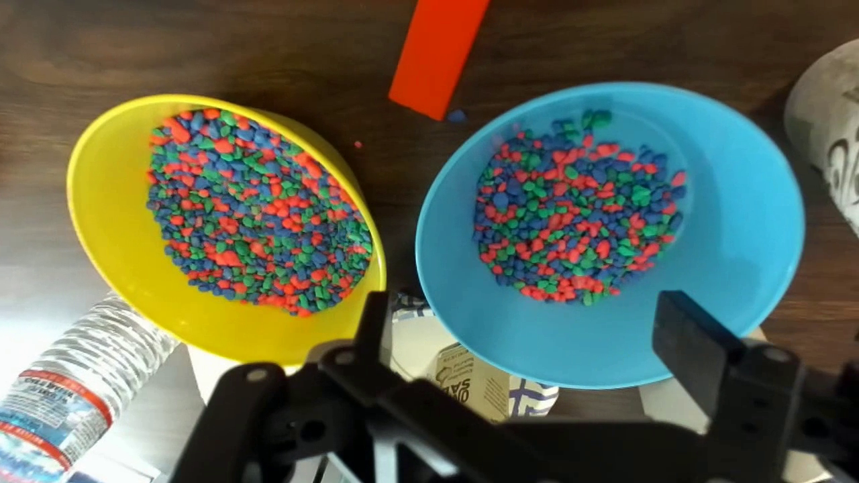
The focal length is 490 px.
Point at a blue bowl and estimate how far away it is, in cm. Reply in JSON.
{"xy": [734, 188], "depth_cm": 22.9}
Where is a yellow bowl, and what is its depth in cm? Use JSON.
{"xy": [114, 184], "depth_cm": 28.1}
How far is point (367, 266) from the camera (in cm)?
29.8
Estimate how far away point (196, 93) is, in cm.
29.7
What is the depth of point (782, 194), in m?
0.201
